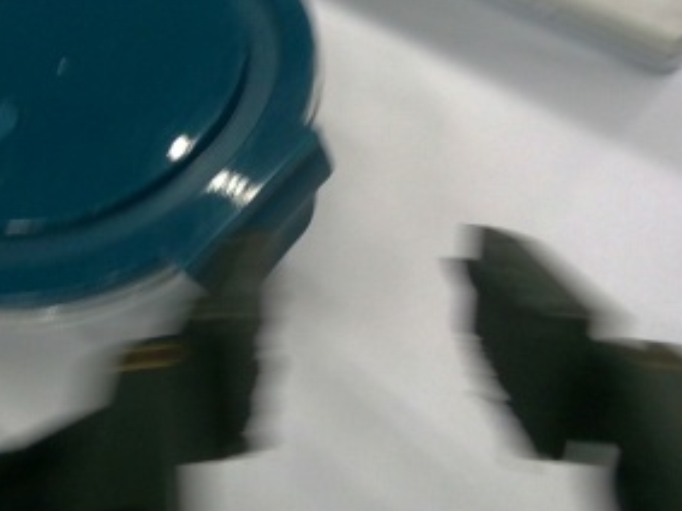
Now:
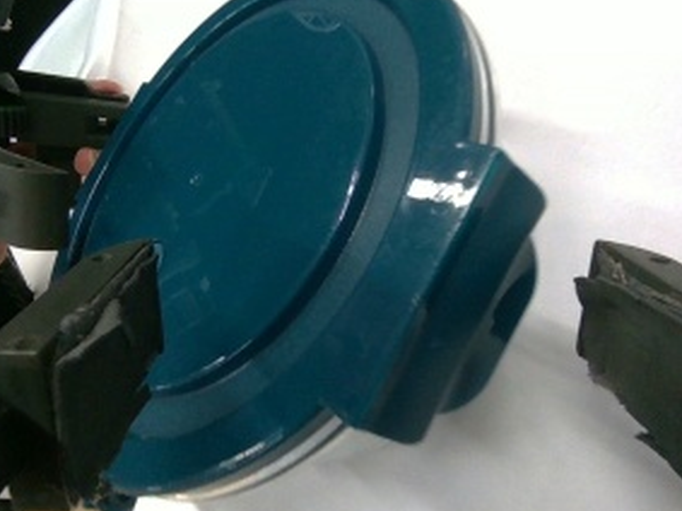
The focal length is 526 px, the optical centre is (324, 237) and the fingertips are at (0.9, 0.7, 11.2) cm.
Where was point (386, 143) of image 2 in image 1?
[244, 97]
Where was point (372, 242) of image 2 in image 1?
[215, 165]
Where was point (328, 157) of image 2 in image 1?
[199, 90]
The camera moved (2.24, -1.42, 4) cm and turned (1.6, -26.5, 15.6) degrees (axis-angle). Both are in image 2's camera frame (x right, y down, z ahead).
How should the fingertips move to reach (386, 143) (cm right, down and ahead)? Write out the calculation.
In image 1: (244, 97)
Lens distortion: small
Without the rotation = (244, 97) rotated by (-1.6, 26.5, -15.6) degrees = (455, 103)
Shift in x = 455 - 386 = 69 px
Pixels from centre = 455 - 324 = 131 px
Depth = (focal length · move right - pixels from centre · move ahead) / shift = (526 · 2.24 - 131 · 4) / 69 = (1178.24 - 524) / 69 = 654.24 / 69 = 9.5 cm
Right of the camera = (x - centre x) · depth / focal length = (386 - 324) · 9.5 / 526 = 1.1 cm
Down from the camera = (y - centre y) · depth / focal length = (143 - 237) · 9.5 / 526 = -1.7 cm
From the fingertips = (right, down, depth) - fingertips = (1.1, -1.7, 9.5) - (0.9, 0.7, 11.2) = (0.2, -2.4, -1.7) cm
Between the fingers? no
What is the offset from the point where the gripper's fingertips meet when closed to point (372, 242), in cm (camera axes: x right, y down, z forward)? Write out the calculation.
In image 1: (215, 165)
Lens distortion: small
Without the rotation = (215, 165) rotated by (-1.6, 26.5, -15.6) degrees = (446, 178)
Shift in x = 446 - 372 = 74 px
Pixels from centre = 446 - 324 = 122 px
Depth = (focal length · move right - pixels from centre · move ahead) / shift = (526 · 2.24 - 122 · 4) / 74 = (1178.24 - 488) / 74 = 690.24 / 74 = 9.3 cm
Right of the camera = (x - centre x) · depth / focal length = (372 - 324) · 9.3 / 526 = 0.8 cm
Down from the camera = (y - centre y) · depth / focal length = (242 - 237) · 9.3 / 526 = 0.1 cm
From the fingertips = (right, down, depth) - fingertips = (0.8, 0.1, 9.3) - (0.9, 0.7, 11.2) = (-0.1, -0.6, -1.9) cm
Between the fingers? maybe
